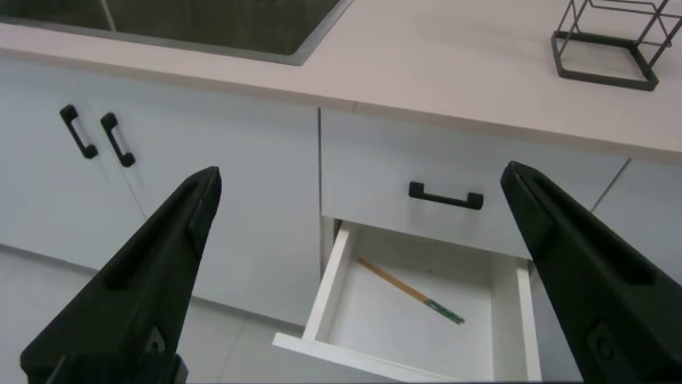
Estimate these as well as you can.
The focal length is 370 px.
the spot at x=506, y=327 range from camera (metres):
0.615
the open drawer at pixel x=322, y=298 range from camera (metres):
0.561
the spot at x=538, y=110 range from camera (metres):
0.449
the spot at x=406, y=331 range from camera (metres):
0.671
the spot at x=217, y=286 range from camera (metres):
0.877
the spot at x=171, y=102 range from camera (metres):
0.545
